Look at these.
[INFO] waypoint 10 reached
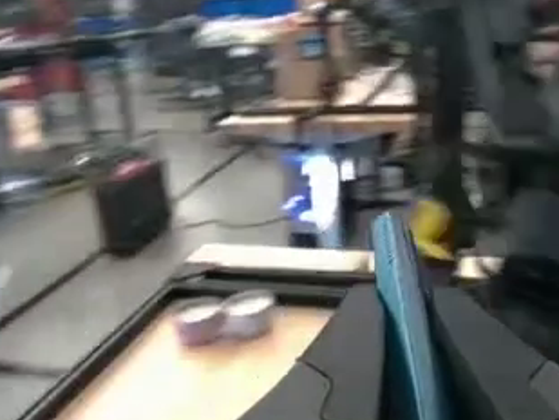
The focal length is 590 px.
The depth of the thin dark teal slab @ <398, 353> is nine centimetres.
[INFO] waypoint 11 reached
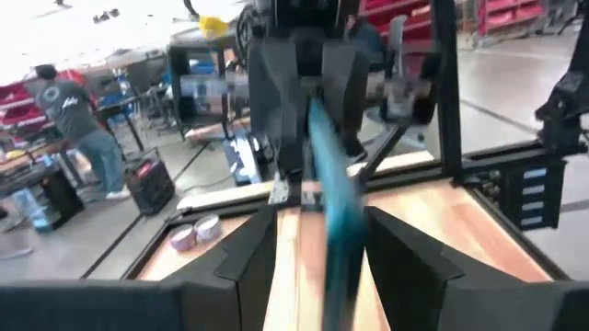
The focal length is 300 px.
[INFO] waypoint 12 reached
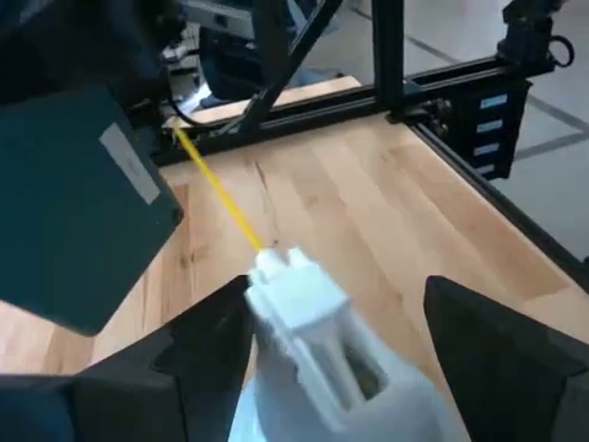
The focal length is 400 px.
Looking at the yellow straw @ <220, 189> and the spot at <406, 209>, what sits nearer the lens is the spot at <406, 209>.
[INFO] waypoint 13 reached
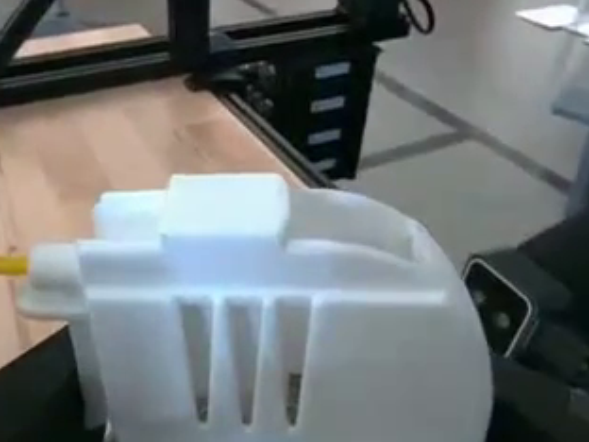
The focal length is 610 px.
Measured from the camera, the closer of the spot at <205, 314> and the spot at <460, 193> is the spot at <205, 314>.
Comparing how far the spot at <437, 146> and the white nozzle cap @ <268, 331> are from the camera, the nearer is the white nozzle cap @ <268, 331>.
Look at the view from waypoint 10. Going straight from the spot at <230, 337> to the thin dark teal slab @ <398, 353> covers sixty-nine centimetres.
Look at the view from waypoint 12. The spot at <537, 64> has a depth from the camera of sixty-five centimetres.
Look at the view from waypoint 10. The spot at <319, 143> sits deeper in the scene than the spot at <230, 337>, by one hundred seventy-three centimetres.
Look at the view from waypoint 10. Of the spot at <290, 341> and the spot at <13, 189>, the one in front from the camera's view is the spot at <290, 341>.
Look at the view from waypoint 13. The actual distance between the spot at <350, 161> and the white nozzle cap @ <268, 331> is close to seventy-nine centimetres.
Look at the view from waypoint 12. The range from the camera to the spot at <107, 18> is sixteen centimetres.
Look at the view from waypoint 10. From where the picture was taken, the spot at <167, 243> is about three hundred sixty-three centimetres away.
